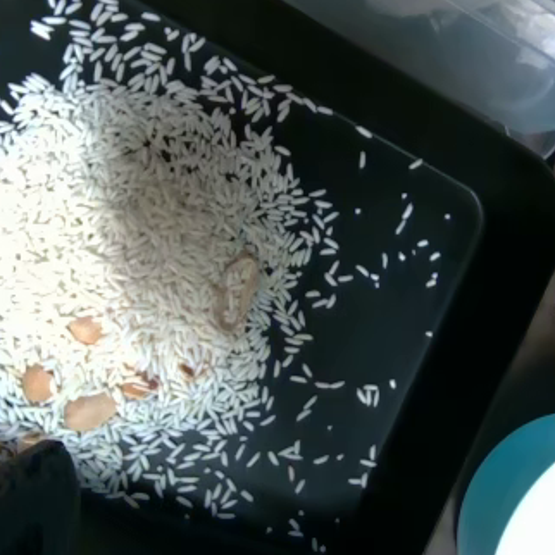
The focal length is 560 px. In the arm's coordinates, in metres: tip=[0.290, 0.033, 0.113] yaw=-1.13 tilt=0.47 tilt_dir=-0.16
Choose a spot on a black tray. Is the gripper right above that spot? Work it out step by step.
Black tray: pixel (454, 364)
Where the gripper would land: (231, 337)
Gap right in the image: about 0.086 m
Gap up in the image: about -0.013 m
Image right, in the arm's axes = (cos(yaw), sin(yaw)) = (cos(-1.13), sin(-1.13)) = (0.427, -0.904)
Image up, in the arm's axes = (-sin(yaw), cos(yaw)) = (0.904, 0.427)
Move = gap right * image right + gap up * image up = 0.086 * (0.427, -0.904) + (-0.013) * (0.904, 0.427) = (0.025, -0.083) m
Goal = tip + move = (0.290, 0.033) + (0.025, -0.083) = (0.315, -0.050) m
Distance to move = sqrt(0.025^2 + (-0.083)^2) = 0.087 m
Lined up (within 0.02 m)? 0.087 >= 0.02, so no
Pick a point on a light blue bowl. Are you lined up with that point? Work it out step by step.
Light blue bowl: pixel (535, 528)
Where the gripper would land: (231, 337)
Gap right in the image: about 0.136 m
Gap up in the image: about -0.094 m
Image right, in the arm's axes = (cos(yaw), sin(yaw)) = (cos(-1.13), sin(-1.13)) = (0.427, -0.904)
Image up, in the arm's axes = (-sin(yaw), cos(yaw)) = (0.904, 0.427)
Move = gap right * image right + gap up * image up = 0.136 * (0.427, -0.904) + (-0.094) * (0.904, 0.427) = (-0.027, -0.163) m
Goal = tip + move = (0.290, 0.033) + (-0.027, -0.163) = (0.263, -0.130) m
Distance to move = sqrt((-0.027)^2 + (-0.163)^2) = 0.165 m
Lined up (within 0.02 m)? 0.165 >= 0.02, so no
